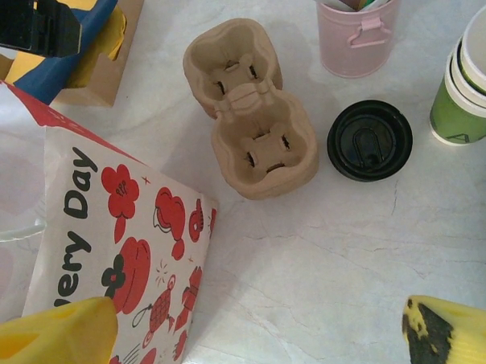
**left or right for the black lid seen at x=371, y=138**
right

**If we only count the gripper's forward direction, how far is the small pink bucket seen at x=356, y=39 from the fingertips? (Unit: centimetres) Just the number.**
31.7

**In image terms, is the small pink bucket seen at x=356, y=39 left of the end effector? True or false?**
False.

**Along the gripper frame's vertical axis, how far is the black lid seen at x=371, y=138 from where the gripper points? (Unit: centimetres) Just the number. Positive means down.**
3.2

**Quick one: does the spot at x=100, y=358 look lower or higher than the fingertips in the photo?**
Lower.

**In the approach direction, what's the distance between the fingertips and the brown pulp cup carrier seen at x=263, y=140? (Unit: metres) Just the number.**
0.301

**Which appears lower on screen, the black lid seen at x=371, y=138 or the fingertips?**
The fingertips.

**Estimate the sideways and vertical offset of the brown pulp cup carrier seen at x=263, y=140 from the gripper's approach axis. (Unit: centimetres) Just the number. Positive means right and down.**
(0.9, 3.7)

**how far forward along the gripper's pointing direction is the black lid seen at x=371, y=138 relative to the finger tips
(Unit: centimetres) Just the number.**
29.1

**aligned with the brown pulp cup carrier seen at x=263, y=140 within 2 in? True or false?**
True.

